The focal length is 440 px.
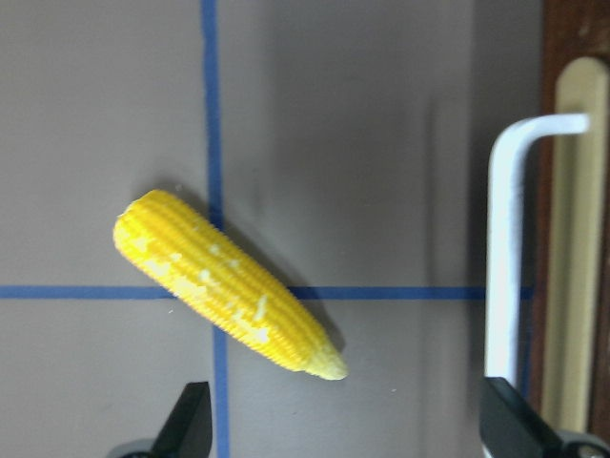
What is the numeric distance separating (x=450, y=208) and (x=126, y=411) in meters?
0.289

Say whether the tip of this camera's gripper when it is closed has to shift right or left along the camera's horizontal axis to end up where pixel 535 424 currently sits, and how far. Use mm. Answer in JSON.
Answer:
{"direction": "right", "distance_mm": 47}

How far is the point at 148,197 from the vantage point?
0.271 m

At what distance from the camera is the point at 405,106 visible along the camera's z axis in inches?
12.14

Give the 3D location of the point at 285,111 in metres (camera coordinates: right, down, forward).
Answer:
(-0.015, -0.082, 0.304)

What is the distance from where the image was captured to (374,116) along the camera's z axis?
0.308m

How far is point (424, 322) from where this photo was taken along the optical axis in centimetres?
33.9

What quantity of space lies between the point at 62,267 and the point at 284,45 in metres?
0.220

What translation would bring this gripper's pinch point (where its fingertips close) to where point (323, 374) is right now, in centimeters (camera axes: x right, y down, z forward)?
(-0.1, 4.3, 15.0)

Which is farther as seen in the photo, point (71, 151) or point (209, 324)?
point (209, 324)

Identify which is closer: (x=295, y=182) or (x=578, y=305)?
(x=578, y=305)

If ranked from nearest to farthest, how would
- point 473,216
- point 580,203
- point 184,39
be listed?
point 580,203 → point 184,39 → point 473,216

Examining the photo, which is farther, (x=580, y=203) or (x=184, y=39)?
(x=184, y=39)

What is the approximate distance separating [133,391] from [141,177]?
0.533ft

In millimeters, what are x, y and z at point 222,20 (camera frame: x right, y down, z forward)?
(-56, -138, 291)

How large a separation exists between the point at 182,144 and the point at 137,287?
109mm

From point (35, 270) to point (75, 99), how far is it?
124mm

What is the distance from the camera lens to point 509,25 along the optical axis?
302 mm

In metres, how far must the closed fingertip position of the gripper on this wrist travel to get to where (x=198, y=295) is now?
0.140

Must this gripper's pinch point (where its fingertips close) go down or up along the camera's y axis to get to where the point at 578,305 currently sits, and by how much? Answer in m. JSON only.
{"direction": "up", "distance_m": 0.022}

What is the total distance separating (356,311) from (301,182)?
10.6 centimetres

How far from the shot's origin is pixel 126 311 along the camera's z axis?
1.062 feet

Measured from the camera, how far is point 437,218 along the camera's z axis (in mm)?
325

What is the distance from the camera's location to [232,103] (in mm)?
301

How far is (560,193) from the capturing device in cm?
21.7

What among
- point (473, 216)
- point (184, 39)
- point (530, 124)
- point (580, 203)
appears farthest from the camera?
point (473, 216)

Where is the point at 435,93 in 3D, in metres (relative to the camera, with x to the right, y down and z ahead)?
(0.089, -0.095, 0.308)
